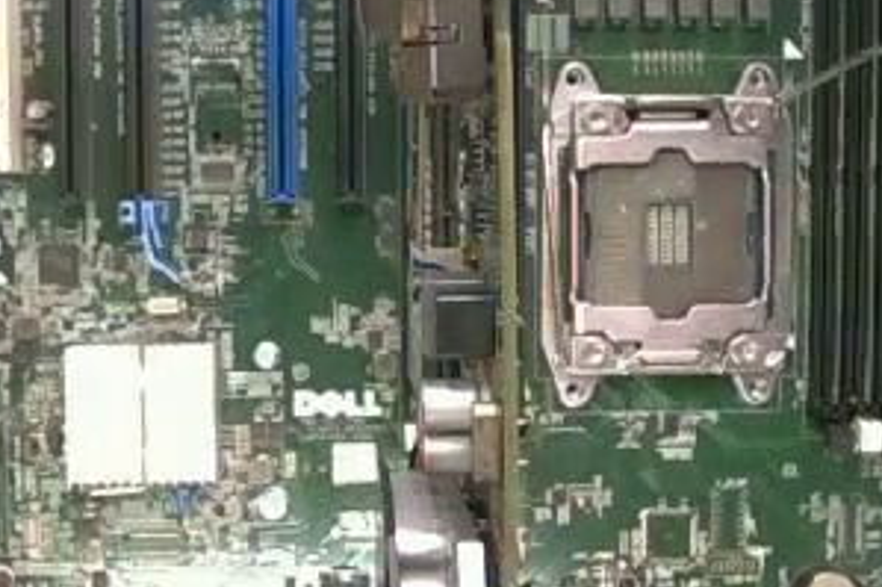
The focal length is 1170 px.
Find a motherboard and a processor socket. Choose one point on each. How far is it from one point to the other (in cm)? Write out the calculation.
Motherboard: at (190, 193), depth ≈ 34.6 cm
Processor socket: at (668, 187), depth ≈ 34.9 cm
Offset across the image ≈ 14.3 cm
Depth offset = 34.9 − 34.6 = 0.3 cm
Total distance = √(offset across the image² + depth offset²) = √(14.3² + 0.3²) = 14.3 cm
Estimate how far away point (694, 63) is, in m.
0.349
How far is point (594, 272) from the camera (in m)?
0.349
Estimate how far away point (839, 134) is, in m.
0.351
